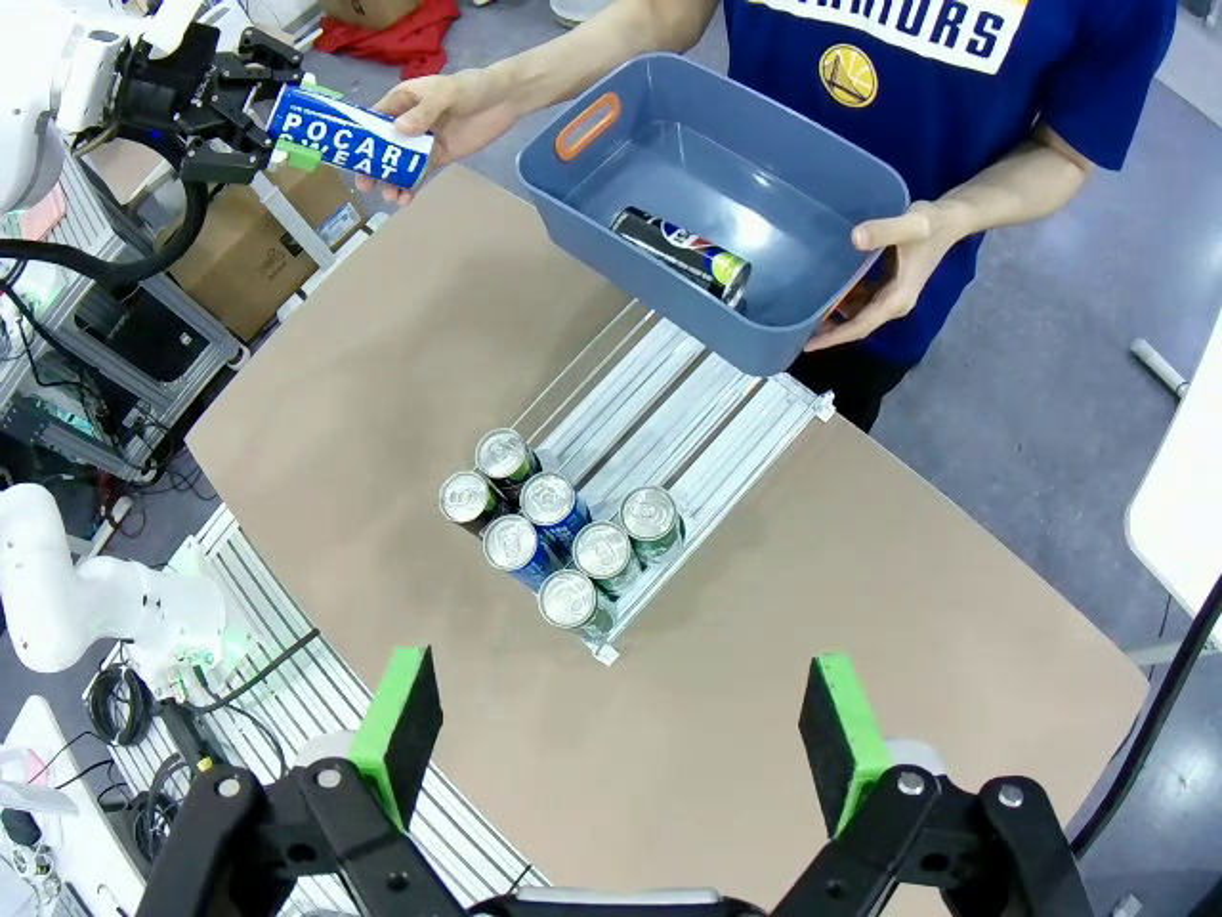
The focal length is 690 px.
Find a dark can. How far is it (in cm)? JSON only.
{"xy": [715, 268], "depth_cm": 49.7}
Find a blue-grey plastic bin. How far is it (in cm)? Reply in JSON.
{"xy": [673, 142], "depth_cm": 60.2}
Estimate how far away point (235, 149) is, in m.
0.41
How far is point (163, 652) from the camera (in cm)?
82.4
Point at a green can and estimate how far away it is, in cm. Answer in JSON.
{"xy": [652, 516], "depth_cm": 60.6}
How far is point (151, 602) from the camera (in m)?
0.79
